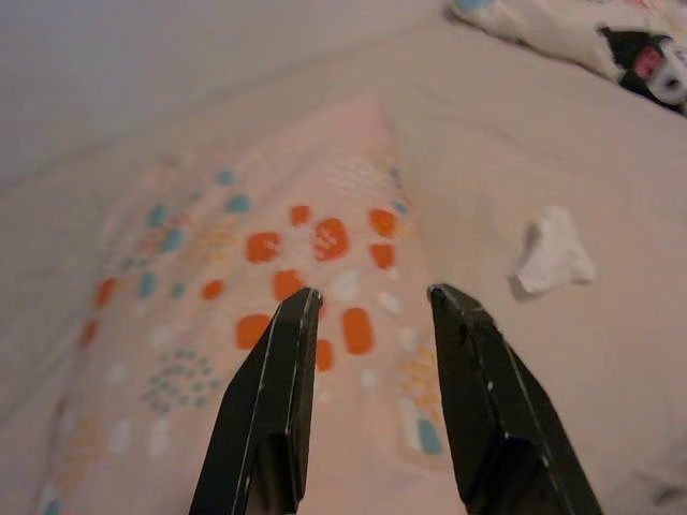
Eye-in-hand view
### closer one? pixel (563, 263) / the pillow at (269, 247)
pillow at (269, 247)

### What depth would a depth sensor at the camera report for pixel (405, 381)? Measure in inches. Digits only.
12.7

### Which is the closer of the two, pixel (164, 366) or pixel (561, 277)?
pixel (164, 366)

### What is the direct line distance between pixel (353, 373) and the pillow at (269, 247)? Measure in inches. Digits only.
5.3

